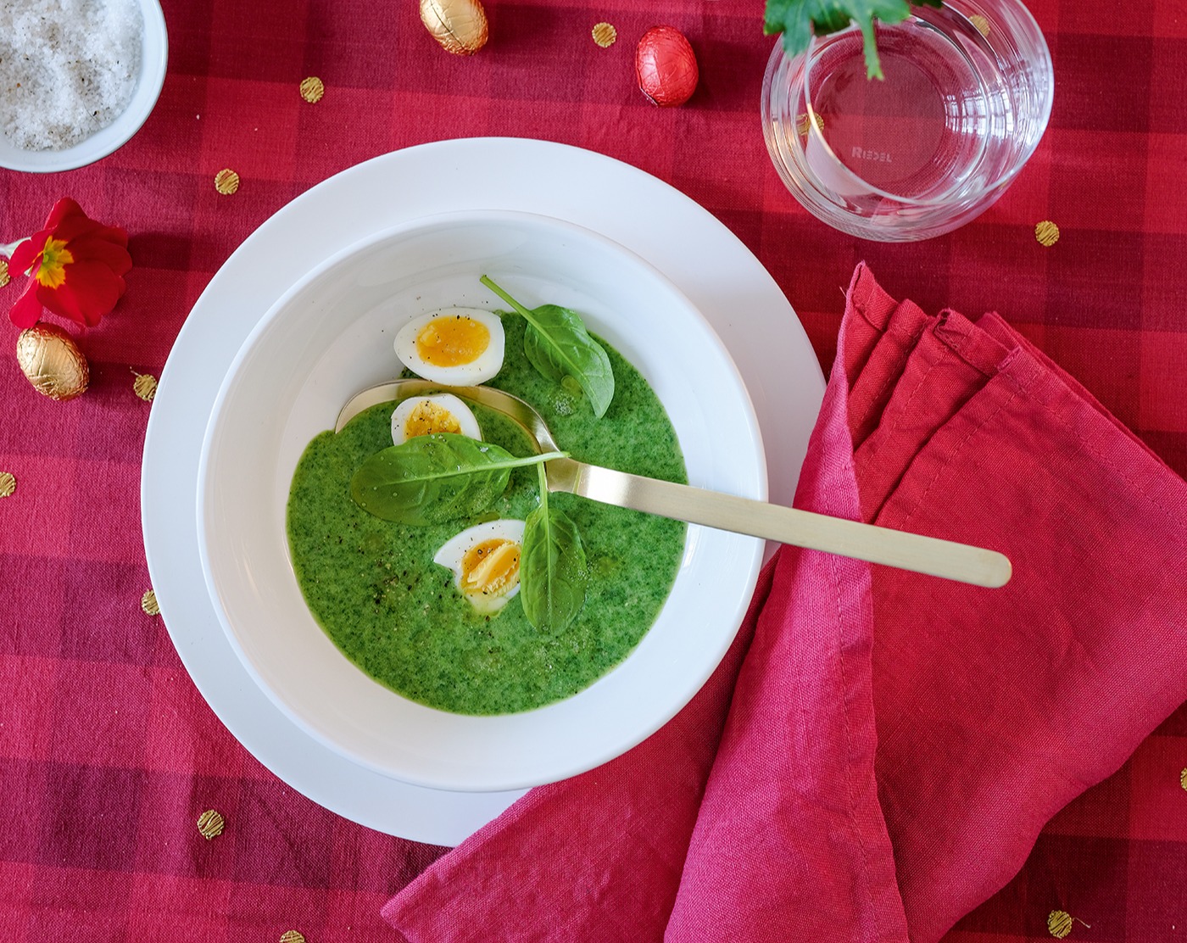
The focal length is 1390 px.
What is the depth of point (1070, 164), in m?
0.46
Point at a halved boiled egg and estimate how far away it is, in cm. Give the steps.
Pixel: (453, 346)
Opposite edges: (394, 346), (502, 344)
Apparent size = √((502 - 394)² + (346 - 344)²) = 108 px
Real size ≈ 3.5 cm
Distance from the camera = focal length × real size / apparent size = 1390 × 3.5 / 108 = 45.0 cm
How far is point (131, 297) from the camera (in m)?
0.47
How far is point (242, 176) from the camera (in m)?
0.46
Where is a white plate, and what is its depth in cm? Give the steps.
Pixel: (331, 233)
Opposite edges: (184, 661), (654, 181)
Apparent size = √((654 - 184)² + (661 - 181)²) = 672 px
Real size ≈ 20.9 cm
Distance from the camera = focal length × real size / apparent size = 1390 × 20.9 / 672 = 43.2 cm
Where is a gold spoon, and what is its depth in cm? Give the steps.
Pixel: (718, 504)
Opposite edges: (358, 394), (1003, 584)
Apparent size = √((1003 - 358)² + (584 - 394)²) = 672 px
Real size ≈ 19.5 cm
Distance from the camera = focal length × real size / apparent size = 1390 × 19.5 / 672 = 40.3 cm
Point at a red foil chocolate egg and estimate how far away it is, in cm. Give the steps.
Pixel: (666, 67)
Opposite edges: (658, 26), (673, 106)
Apparent size = √((673 - 658)² + (106 - 26)²) = 81 px
Real size ≈ 2.6 cm
Distance from the camera = focal length × real size / apparent size = 1390 × 2.6 / 81 = 44.6 cm
